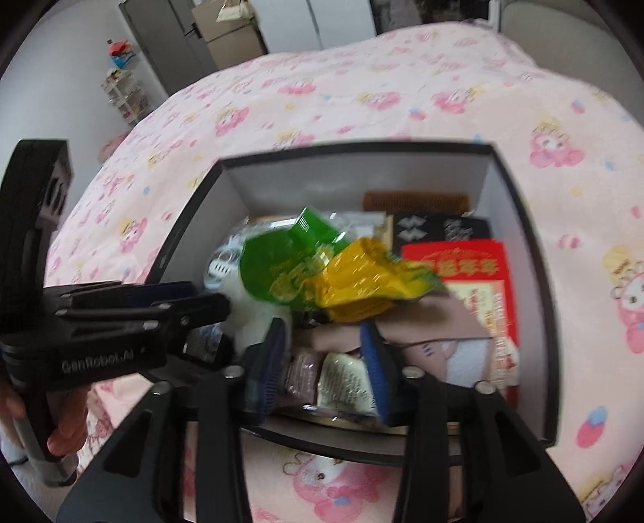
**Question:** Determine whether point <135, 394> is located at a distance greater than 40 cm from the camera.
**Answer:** No.

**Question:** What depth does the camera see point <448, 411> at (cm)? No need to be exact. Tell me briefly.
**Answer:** Estimated at 6 cm.

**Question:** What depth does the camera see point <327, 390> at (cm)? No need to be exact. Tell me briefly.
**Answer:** About 14 cm from the camera.

